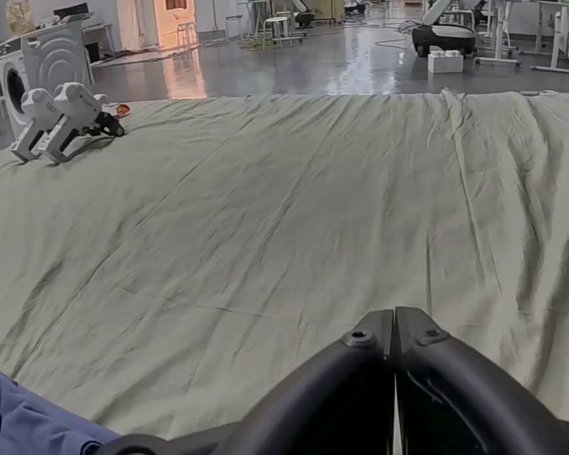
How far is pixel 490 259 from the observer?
36.8 centimetres

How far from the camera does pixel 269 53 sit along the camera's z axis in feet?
15.715

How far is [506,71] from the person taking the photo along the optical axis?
2.791 m

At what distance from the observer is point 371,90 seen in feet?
9.252

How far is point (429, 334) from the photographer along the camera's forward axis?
0.085 meters

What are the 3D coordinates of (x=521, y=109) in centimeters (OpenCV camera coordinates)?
(55.3, -27.0, 70.6)

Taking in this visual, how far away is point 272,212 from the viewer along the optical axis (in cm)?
52.9

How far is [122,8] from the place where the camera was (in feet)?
20.241

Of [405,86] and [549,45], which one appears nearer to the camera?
[405,86]

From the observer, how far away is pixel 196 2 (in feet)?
20.388

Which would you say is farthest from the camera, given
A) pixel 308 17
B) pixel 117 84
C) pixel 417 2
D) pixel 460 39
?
pixel 308 17

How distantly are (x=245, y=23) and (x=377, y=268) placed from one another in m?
6.986

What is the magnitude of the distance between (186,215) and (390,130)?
0.438 metres

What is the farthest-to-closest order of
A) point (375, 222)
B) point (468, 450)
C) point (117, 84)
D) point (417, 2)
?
point (417, 2), point (117, 84), point (375, 222), point (468, 450)

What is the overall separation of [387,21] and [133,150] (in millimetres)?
6092

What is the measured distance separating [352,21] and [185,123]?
620.4 cm

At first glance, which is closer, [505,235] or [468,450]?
[468,450]

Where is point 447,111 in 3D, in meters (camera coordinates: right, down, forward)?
(0.375, -0.268, 0.764)

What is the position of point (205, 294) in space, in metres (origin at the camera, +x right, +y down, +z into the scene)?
(-0.090, 0.075, 0.416)

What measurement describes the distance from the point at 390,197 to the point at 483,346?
272 mm

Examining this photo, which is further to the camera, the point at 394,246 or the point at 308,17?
the point at 308,17

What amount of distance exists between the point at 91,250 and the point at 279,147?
393 millimetres

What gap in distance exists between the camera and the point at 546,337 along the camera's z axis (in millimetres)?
268
